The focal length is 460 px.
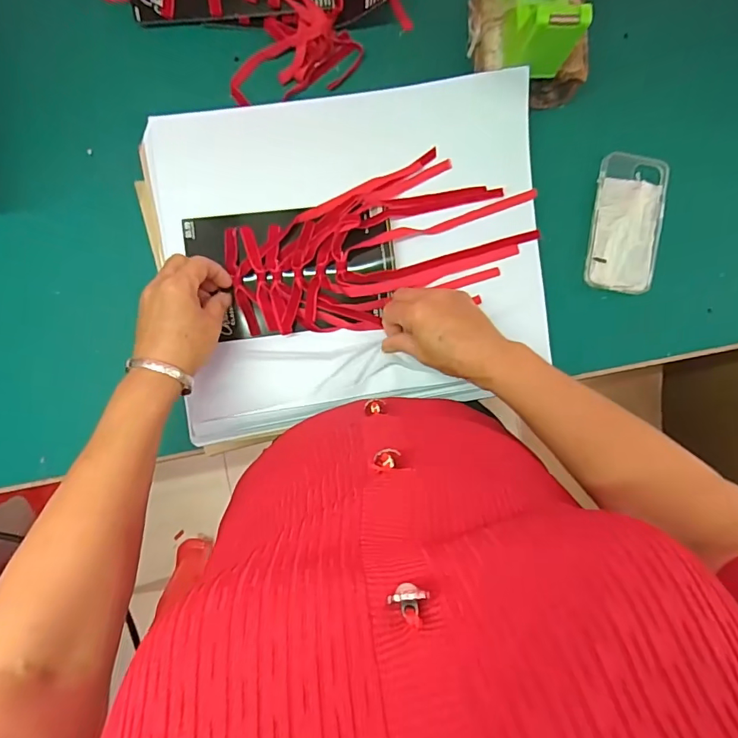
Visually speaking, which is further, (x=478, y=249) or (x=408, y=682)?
(x=478, y=249)

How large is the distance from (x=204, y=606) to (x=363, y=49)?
554mm

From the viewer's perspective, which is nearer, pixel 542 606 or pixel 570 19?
pixel 542 606

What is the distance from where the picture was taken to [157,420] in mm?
356

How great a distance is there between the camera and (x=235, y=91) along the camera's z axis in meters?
0.487

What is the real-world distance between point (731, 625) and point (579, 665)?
0.058 m

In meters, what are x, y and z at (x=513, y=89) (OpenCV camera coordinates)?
(0.143, -0.276, 0.459)

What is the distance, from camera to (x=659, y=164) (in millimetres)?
521

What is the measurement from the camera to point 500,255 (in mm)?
481

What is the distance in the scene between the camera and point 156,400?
35.7cm

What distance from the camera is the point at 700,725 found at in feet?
0.428

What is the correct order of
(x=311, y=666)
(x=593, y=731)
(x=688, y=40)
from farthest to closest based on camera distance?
(x=688, y=40), (x=311, y=666), (x=593, y=731)

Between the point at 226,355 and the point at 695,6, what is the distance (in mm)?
736

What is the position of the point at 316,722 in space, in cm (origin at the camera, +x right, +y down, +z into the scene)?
(-1.6, 10.5, 13.8)

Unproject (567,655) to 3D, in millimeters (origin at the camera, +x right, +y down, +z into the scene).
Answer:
(60, 87, 141)

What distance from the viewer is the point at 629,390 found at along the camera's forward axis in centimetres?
75.3

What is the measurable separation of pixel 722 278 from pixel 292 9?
1.845 ft

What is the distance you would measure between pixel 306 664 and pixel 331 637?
0.038 ft

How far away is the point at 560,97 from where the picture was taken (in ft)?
1.653

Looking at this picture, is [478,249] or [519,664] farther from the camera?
[478,249]

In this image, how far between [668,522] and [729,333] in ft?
1.065

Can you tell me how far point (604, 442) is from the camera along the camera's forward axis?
330 millimetres

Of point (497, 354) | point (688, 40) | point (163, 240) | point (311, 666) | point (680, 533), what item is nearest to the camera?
point (311, 666)
